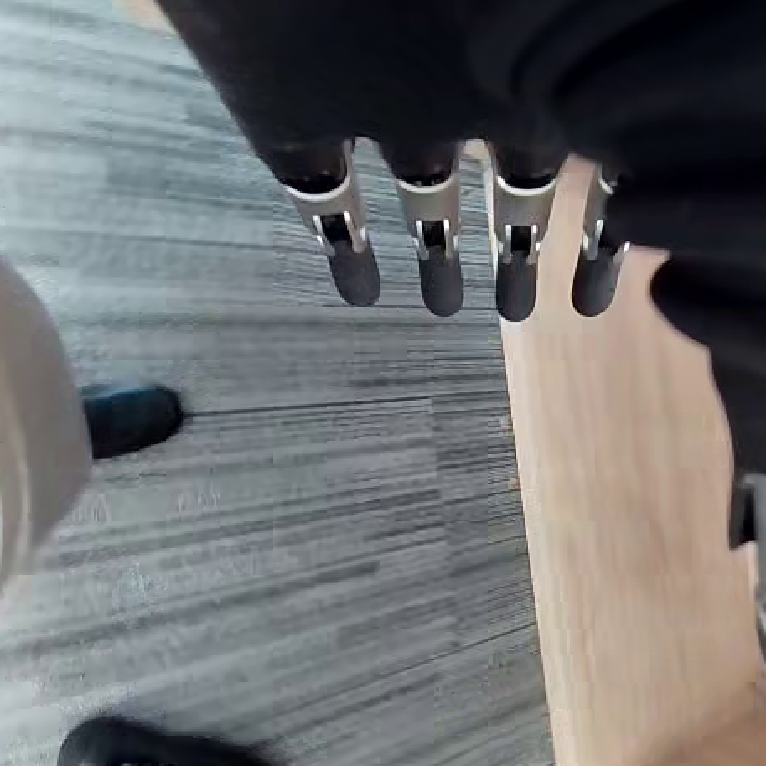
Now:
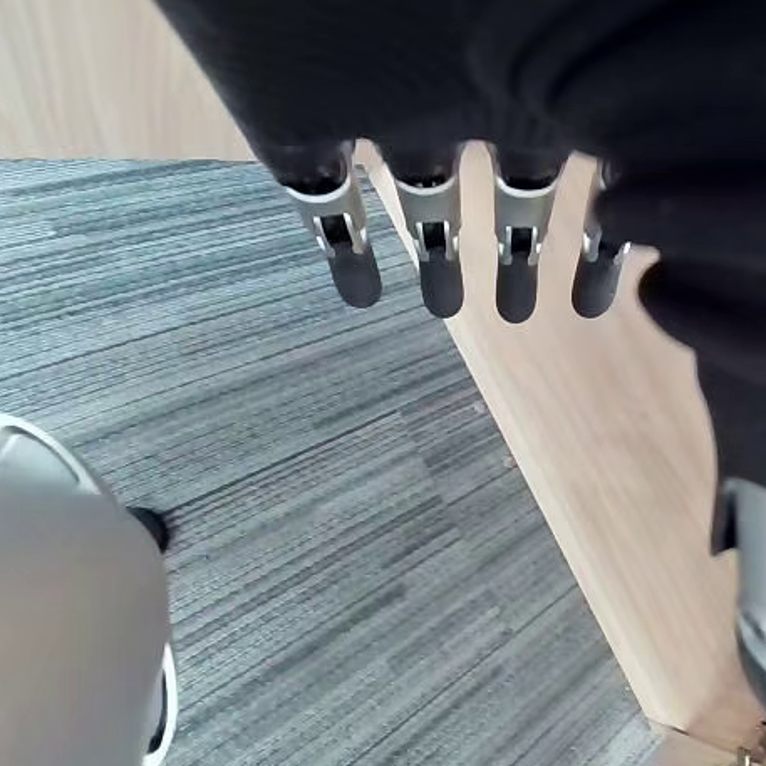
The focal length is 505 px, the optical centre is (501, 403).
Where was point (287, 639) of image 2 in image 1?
[254, 575]
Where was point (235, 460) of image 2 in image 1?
[268, 389]
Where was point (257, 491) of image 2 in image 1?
[277, 426]
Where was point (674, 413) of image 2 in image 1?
[681, 492]
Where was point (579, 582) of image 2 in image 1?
[538, 620]
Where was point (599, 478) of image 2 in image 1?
[592, 528]
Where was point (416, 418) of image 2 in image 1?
[444, 410]
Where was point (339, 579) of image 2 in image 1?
[321, 536]
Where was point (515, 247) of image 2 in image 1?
on the gripper
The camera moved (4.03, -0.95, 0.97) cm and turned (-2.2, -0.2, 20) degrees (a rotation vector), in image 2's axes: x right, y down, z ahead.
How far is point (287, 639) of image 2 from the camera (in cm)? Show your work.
Match in image 1: (254, 575)
Lens distortion: small
With the camera's turn undone = (254, 575) rotated by (2.2, 0.2, -20) degrees = (329, 626)
Shift in x = 329 - 287 = 42 px
Pixels from centre = 329 - 501 = -172 px
Depth = (focal length · move right - pixels from centre · move ahead) / shift = (505 · 4.03 - (-172) · 0.97) / 42 = (2035.15 - (-166.84)) / 42 = 2201.99 / 42 = 52.4 cm
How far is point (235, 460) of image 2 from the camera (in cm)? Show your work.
Match in image 1: (268, 389)
Lens distortion: small
With the camera's turn undone = (268, 389) rotated by (2.2, 0.2, -20) degrees = (276, 450)
Shift in x = 276 - 235 = 41 px
Pixels from centre = 276 - 501 = -225 px
Depth = (focal length · move right - pixels from centre · move ahead) / shift = (505 · 4.03 - (-225) · 0.97) / 41 = (2035.15 - (-218.25)) / 41 = 2253.4 / 41 = 55.0 cm
